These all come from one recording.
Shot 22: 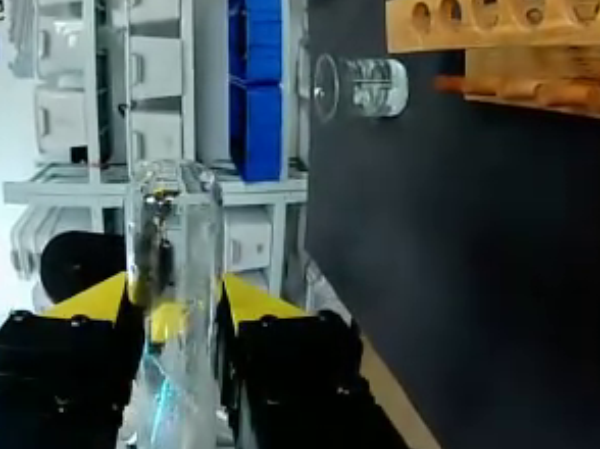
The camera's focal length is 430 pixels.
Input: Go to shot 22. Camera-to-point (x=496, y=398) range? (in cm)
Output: 29.6 centimeters
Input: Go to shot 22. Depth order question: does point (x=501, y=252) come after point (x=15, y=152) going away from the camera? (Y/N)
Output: N
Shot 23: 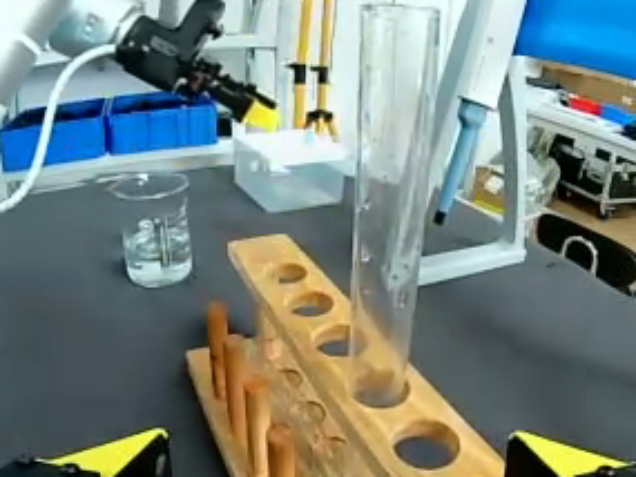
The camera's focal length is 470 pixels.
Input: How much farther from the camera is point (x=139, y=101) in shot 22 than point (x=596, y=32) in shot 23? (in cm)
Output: 143.2 centimeters
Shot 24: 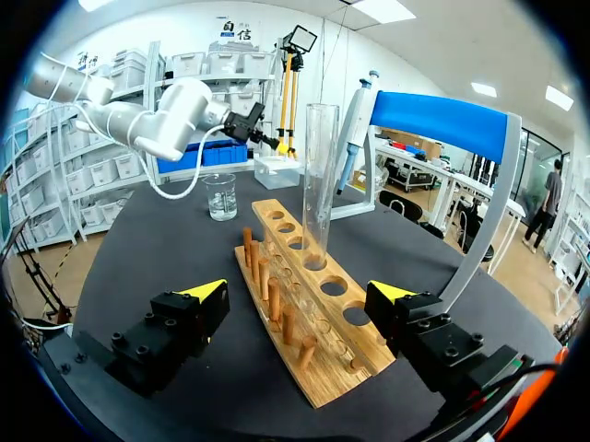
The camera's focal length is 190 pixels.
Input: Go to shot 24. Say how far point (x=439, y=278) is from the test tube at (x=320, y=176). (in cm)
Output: 28.4 centimeters
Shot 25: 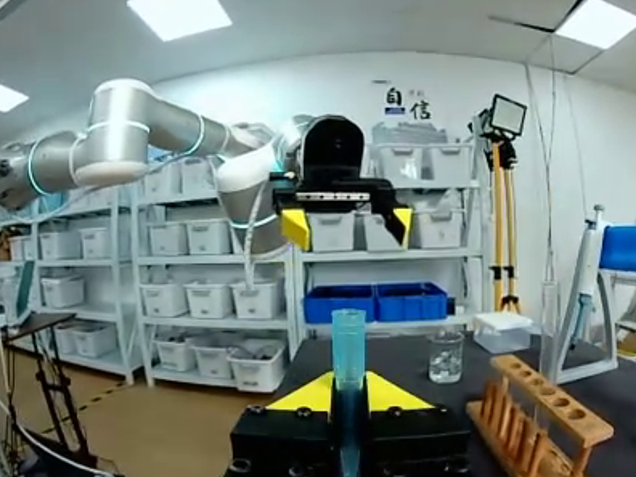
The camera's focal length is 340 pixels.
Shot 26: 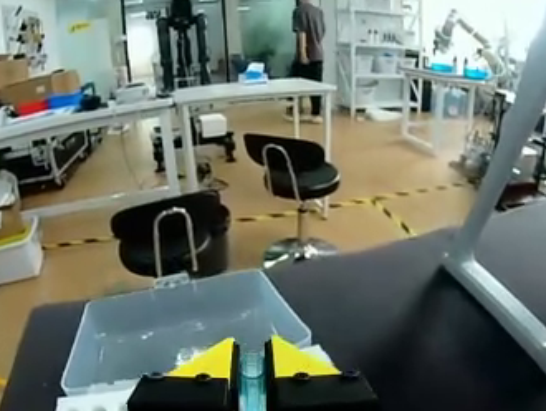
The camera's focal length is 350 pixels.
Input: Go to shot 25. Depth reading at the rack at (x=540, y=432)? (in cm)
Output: 21.8 centimeters
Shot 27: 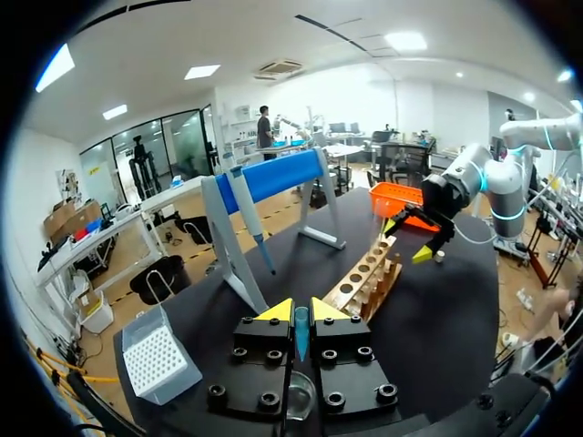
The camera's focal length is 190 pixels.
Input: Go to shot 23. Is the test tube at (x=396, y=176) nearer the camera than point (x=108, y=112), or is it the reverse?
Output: The test tube at (x=396, y=176)
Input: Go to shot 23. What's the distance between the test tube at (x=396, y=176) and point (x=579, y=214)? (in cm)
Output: 327.8 centimeters
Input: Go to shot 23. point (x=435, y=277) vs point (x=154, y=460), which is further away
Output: Point (x=435, y=277)
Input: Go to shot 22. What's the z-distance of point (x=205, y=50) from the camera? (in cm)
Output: 214.8 centimeters
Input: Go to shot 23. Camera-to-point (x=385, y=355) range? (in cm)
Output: 14.7 centimeters
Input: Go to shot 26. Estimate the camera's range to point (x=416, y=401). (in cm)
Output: 18.8 centimeters
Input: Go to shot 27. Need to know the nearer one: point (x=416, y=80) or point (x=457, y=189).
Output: Point (x=457, y=189)
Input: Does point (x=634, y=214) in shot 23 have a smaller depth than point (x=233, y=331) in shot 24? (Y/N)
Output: N
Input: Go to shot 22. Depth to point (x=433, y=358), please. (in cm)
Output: 39.1 centimeters
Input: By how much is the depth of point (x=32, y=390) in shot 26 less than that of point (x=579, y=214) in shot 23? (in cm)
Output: 269.5 centimeters
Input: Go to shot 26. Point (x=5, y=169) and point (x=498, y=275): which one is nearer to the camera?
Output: Point (x=498, y=275)
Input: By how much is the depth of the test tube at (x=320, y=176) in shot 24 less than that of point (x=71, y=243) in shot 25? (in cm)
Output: 236.5 centimeters
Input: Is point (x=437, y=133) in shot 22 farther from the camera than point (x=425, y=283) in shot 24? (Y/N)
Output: Y
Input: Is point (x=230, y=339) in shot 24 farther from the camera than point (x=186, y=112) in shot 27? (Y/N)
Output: N
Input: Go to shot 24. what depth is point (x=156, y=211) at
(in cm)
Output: 38.9 centimeters
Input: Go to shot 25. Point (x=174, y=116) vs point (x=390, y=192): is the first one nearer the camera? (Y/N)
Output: N
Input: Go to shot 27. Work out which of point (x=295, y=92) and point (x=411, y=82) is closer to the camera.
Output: Point (x=411, y=82)
